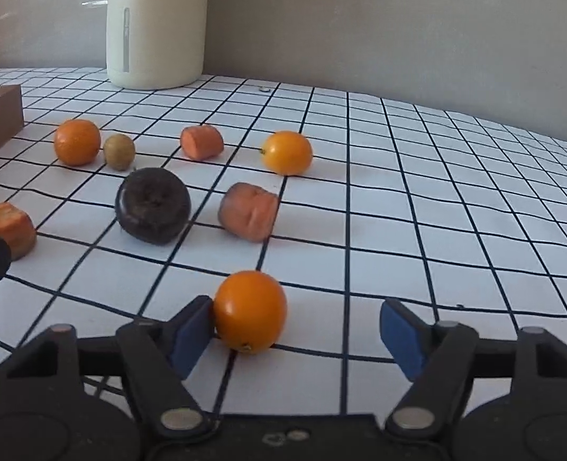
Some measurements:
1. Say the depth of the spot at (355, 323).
0.179 m
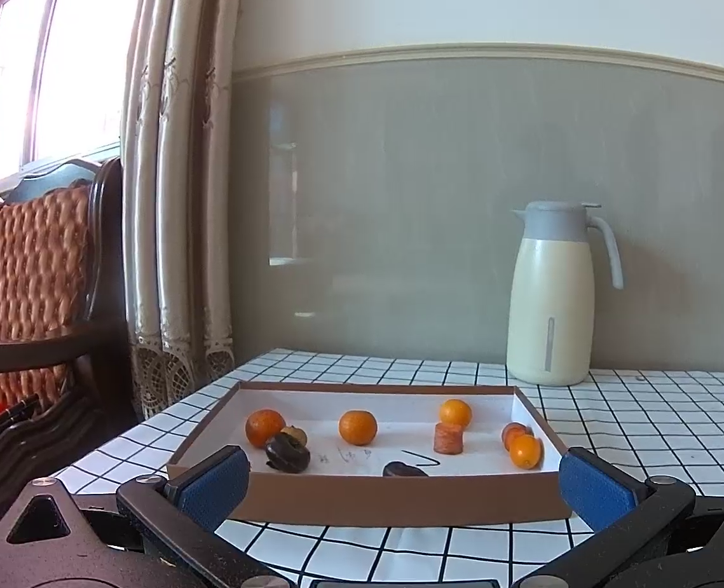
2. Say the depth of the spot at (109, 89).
1.136 m
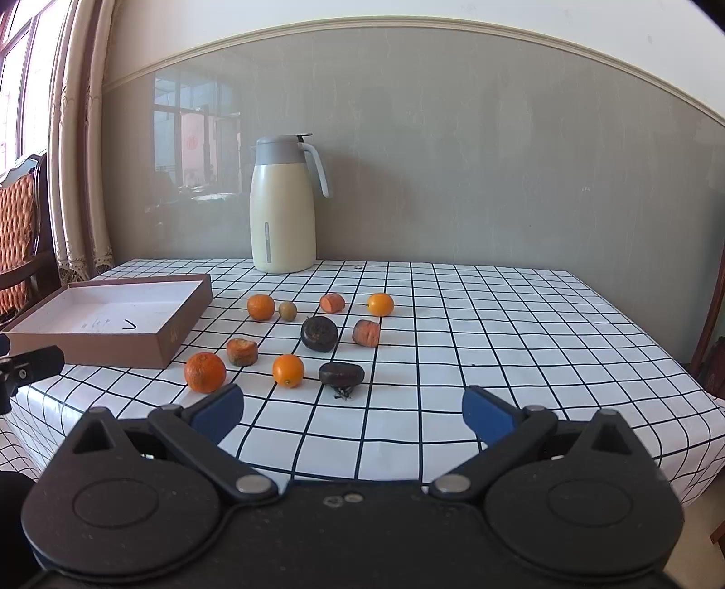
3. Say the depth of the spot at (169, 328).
0.355 m
